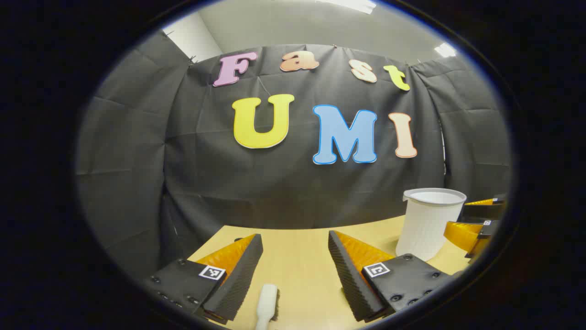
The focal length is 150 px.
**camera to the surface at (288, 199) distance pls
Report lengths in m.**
about 0.541 meters

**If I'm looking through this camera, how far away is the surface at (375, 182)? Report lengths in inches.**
about 21.1 inches

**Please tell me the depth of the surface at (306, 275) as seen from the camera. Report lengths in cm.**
about 23.5 centimeters

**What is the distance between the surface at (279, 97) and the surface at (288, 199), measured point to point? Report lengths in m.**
about 0.465 meters

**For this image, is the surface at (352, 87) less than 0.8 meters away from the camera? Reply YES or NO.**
YES

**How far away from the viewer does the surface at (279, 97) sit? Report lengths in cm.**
about 53.3 centimeters

